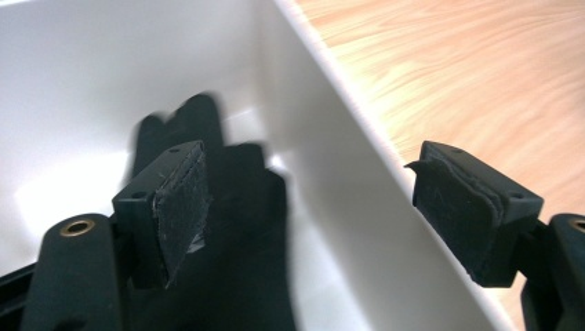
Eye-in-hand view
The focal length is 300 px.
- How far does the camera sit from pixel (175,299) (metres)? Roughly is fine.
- approx. 0.21 m
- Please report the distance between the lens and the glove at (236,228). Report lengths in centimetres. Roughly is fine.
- approx. 23 cm
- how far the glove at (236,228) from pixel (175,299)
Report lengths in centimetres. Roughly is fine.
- approx. 6 cm
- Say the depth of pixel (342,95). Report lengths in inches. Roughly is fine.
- approx. 6 in
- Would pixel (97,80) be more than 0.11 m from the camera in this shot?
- yes
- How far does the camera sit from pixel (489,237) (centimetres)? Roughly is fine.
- approx. 7 cm
